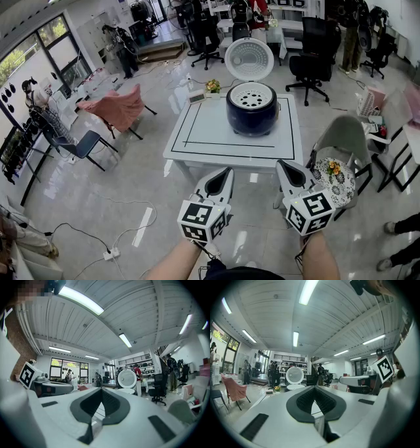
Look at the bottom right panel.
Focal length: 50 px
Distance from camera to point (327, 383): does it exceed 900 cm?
Nope.
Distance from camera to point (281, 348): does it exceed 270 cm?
Yep.
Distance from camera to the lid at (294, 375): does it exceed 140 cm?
Nope.
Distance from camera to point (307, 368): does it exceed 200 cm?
Yep.
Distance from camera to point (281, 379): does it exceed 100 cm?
Yep.
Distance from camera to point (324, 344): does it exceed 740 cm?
Nope.
